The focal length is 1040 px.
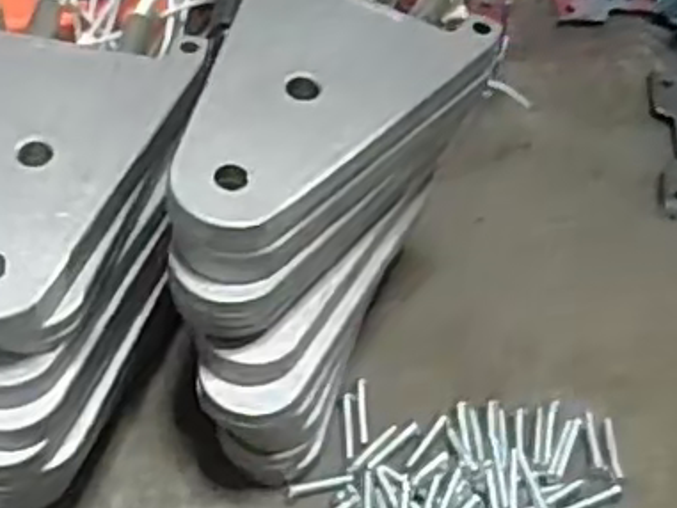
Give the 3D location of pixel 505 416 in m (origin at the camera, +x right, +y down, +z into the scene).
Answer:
(0.054, 0.054, 0.347)

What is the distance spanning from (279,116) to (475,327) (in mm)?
140

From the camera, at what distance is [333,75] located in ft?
0.885

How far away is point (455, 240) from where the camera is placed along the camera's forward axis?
15.42 inches

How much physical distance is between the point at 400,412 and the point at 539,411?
4.6cm

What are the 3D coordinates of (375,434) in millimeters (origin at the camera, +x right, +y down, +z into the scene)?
(12, 59, 338)

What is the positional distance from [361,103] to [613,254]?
0.165 m

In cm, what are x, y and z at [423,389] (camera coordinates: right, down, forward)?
(2.8, 4.6, 35.1)

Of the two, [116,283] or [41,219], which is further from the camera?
[116,283]

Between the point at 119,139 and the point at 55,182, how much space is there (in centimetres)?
2.2

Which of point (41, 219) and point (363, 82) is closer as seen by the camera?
point (41, 219)

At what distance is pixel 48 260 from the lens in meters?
0.238

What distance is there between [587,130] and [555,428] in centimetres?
13.8

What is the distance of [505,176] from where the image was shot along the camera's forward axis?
412mm

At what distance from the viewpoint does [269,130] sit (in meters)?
0.256

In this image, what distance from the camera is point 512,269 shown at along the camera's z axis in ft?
1.266

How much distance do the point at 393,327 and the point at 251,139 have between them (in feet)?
0.433

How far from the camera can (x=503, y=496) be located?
0.327 metres

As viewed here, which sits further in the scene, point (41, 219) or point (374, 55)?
point (374, 55)

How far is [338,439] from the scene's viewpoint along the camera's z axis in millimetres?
334

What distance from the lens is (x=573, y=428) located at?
1.141 ft
